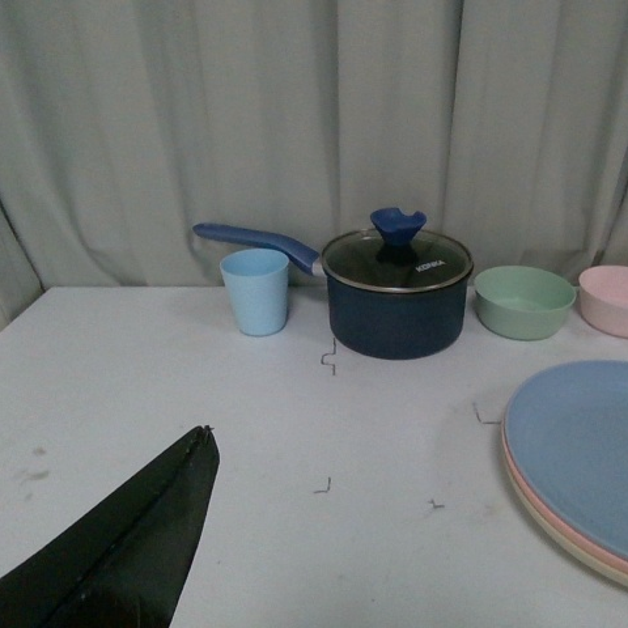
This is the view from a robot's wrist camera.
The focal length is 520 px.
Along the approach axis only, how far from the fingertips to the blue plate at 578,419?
Something like 11.1 inches.
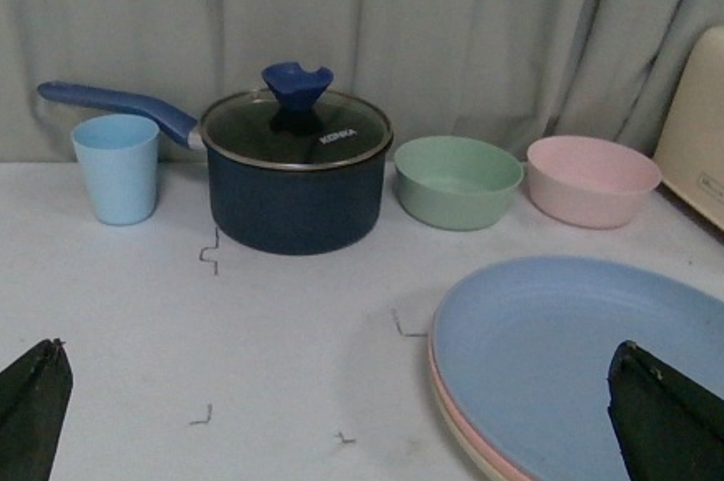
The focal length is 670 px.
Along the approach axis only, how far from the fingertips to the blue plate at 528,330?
Something like 11.2 inches.
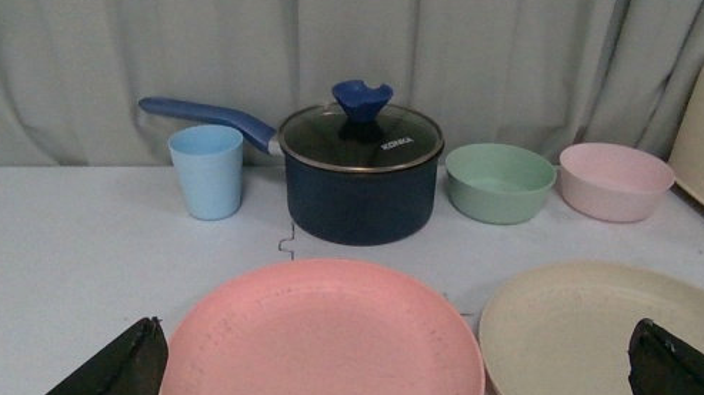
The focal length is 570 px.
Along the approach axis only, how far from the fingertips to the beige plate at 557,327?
Something like 10.6 inches.
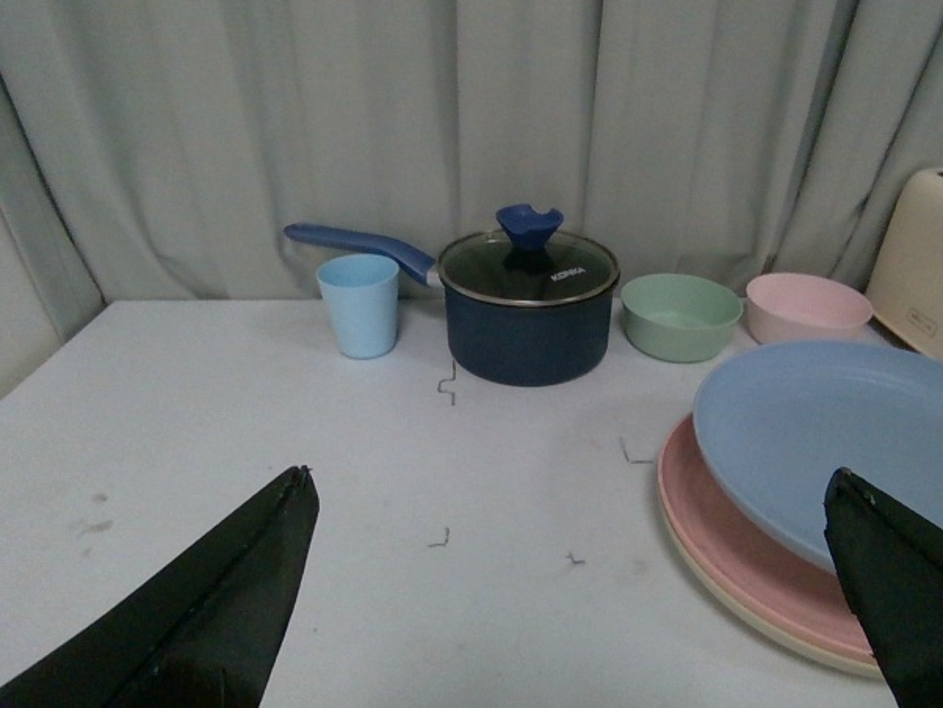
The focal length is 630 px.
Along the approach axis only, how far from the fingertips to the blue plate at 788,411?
Something like 11.2 inches.
